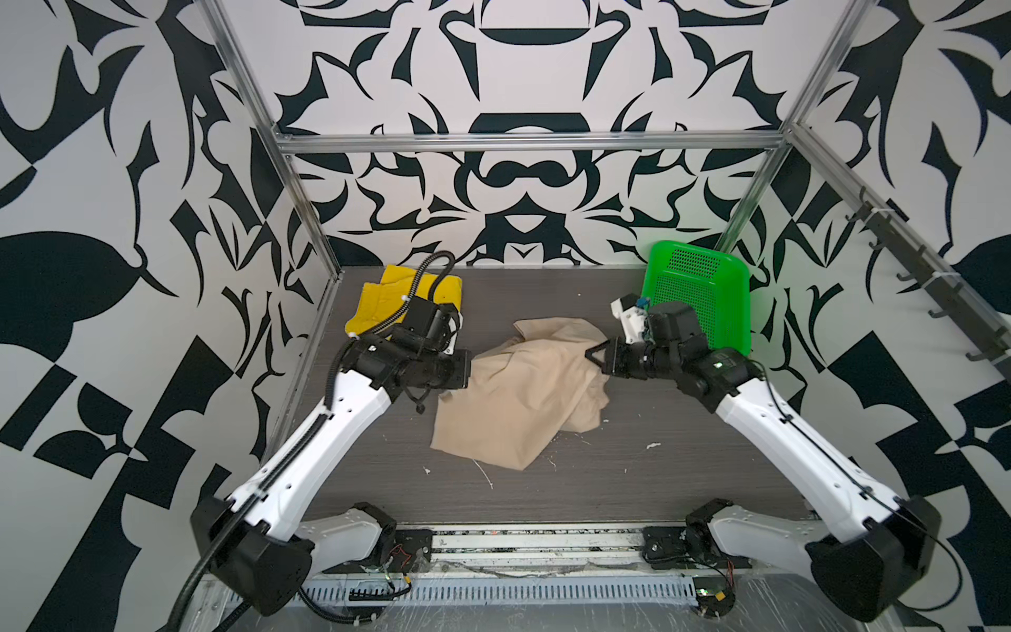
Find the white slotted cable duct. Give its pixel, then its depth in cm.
(557, 587), 72.1 cm
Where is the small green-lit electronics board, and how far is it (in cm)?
(715, 598), 71.4 cm
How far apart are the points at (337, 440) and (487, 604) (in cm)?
47.8
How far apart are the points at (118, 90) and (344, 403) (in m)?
0.580
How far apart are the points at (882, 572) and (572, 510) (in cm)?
50.9
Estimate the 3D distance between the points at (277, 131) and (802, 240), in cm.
124.5
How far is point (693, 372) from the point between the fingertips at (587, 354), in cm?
24.3
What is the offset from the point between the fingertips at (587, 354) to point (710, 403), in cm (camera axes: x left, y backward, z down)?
-11.9, 23.0, 4.0
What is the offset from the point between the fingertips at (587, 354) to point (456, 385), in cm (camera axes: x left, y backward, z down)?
23.7, 11.0, 3.9
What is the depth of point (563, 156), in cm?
101.4
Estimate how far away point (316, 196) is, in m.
1.084
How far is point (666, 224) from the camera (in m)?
1.179
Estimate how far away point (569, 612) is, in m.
0.696
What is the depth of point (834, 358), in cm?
82.1
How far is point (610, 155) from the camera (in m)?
1.005
